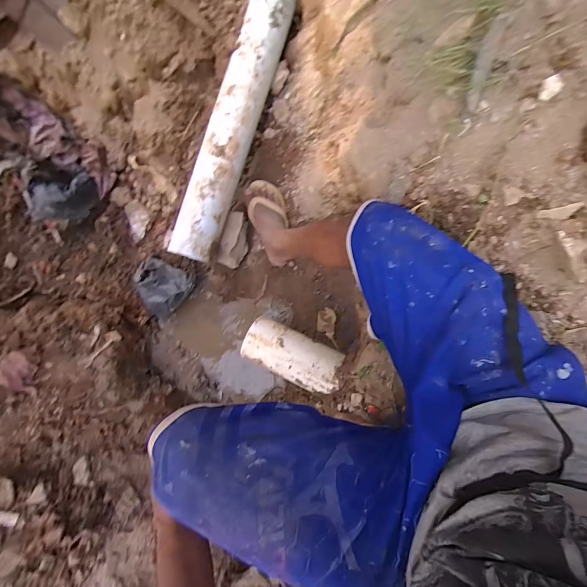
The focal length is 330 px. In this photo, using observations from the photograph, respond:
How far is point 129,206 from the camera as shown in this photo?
1.015 m

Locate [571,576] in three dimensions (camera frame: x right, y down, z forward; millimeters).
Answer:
(192, 195, 226)

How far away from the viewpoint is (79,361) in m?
0.821

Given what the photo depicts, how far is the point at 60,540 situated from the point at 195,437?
1.680 ft

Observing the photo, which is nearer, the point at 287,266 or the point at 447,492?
the point at 447,492

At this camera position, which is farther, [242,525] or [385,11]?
[385,11]

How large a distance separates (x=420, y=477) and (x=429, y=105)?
1.909ft

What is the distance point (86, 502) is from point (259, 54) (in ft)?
3.486

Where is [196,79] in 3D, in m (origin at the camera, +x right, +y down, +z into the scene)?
(-0.258, -0.572, 0.875)

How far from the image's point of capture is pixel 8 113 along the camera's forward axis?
91.1 centimetres

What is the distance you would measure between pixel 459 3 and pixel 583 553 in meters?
0.686

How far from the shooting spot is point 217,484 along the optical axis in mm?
325

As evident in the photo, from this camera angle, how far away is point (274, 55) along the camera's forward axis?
0.840 metres

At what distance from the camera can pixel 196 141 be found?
0.956 m

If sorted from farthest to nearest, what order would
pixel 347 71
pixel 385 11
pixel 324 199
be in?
1. pixel 324 199
2. pixel 347 71
3. pixel 385 11

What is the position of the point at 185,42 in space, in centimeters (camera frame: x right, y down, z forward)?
(-27.2, -63.2, 82.3)

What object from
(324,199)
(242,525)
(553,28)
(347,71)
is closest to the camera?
(242,525)

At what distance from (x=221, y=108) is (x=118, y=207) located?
1.480ft

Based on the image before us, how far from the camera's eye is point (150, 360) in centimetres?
95.5

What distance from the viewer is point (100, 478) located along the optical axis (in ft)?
2.227

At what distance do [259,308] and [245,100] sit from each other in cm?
55.6

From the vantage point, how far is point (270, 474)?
344mm

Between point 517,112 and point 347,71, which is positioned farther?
point 347,71
